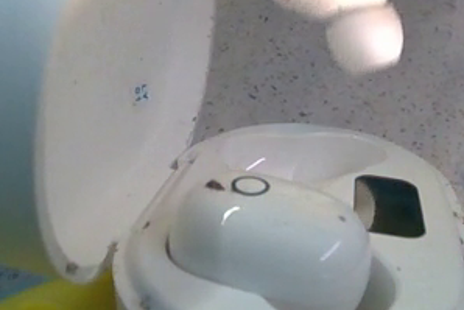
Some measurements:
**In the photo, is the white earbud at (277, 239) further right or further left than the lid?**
right

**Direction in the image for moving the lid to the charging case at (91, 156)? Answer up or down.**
down

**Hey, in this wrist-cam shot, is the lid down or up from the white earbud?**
up

